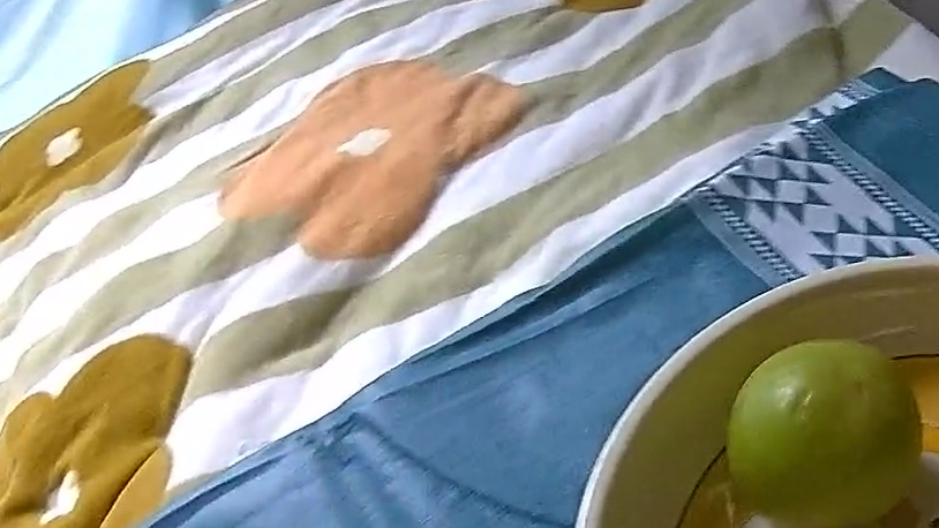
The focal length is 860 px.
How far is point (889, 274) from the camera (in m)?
0.26
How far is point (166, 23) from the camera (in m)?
1.28
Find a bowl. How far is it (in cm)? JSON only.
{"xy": [907, 306], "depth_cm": 26.0}
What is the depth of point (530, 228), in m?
0.66
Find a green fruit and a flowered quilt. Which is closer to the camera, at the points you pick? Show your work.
Green fruit: at (824, 436), depth: about 21.0 cm
Flowered quilt: at (292, 196), depth: about 73.6 cm
Depths: 21.0 < 73.6
Closer to the camera: green fruit
